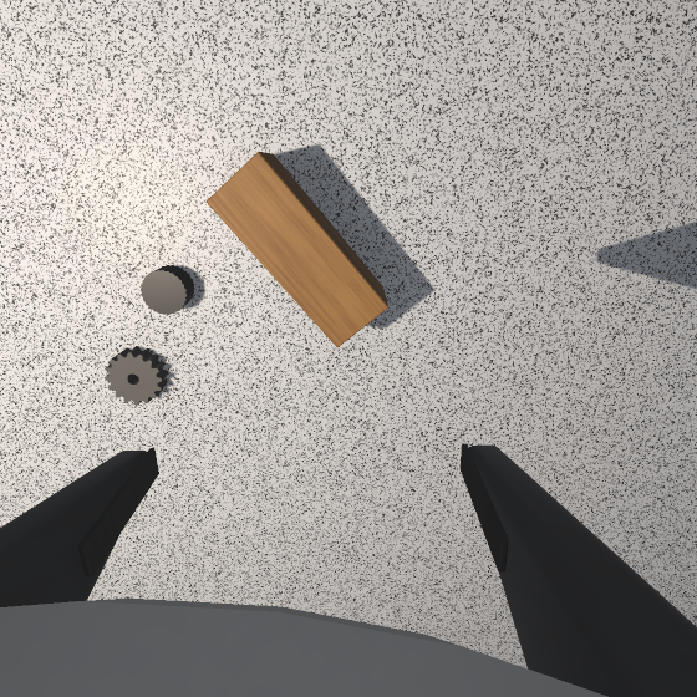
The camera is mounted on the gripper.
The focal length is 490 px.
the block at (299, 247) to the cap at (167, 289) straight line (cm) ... 11.1
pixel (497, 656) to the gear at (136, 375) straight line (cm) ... 44.3
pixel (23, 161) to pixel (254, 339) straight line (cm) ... 19.6
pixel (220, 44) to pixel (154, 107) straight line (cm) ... 5.9
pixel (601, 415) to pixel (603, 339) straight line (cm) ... 6.6
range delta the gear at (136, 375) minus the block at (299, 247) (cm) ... 9.3
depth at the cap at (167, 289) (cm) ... 34.2
